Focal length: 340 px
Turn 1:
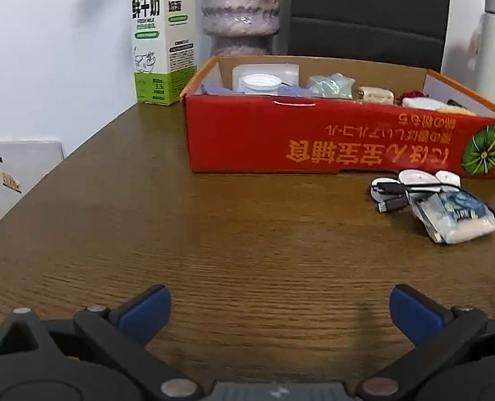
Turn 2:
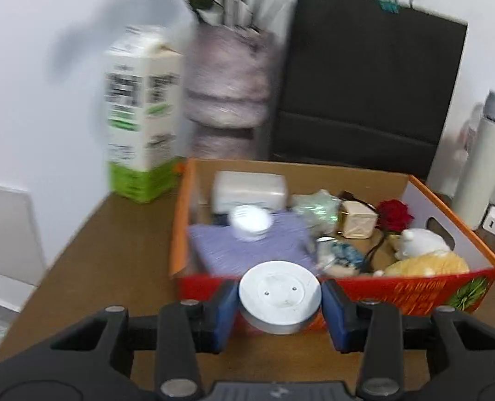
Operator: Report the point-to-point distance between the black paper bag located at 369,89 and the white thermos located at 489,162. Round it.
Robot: Estimated: 0.23m.
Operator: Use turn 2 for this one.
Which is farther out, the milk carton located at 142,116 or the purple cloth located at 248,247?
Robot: The more distant is the milk carton.
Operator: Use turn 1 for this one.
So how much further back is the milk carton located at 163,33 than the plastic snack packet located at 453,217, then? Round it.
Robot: Around 0.21m deeper.
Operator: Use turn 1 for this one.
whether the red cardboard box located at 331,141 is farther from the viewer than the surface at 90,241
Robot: yes
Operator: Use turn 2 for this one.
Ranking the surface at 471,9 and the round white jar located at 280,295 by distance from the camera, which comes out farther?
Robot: The surface at 471,9 is the more distant one.
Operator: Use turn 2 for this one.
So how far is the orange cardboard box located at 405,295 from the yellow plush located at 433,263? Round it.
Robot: ~0.06m
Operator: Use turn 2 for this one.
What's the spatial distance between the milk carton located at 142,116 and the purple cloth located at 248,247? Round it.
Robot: About 0.21m, straight-line.
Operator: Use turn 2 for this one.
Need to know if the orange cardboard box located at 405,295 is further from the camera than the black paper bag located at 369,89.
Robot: no
